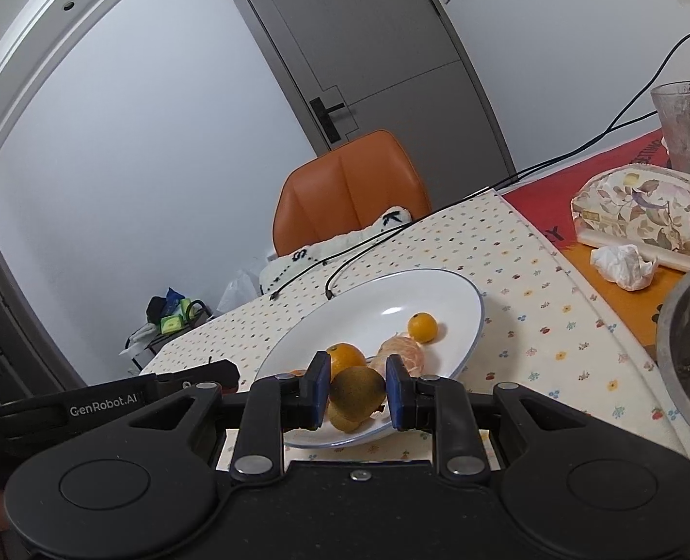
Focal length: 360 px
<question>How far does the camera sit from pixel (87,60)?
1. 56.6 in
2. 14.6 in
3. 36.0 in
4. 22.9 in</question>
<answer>1</answer>
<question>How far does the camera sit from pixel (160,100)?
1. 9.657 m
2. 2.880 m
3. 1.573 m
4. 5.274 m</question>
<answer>3</answer>
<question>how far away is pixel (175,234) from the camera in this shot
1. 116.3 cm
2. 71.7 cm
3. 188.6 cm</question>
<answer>3</answer>
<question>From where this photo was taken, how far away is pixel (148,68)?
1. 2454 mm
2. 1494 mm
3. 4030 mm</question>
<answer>2</answer>
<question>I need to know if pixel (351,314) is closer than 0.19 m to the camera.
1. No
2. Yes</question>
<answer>1</answer>
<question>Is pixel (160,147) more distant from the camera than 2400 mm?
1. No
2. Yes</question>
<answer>1</answer>
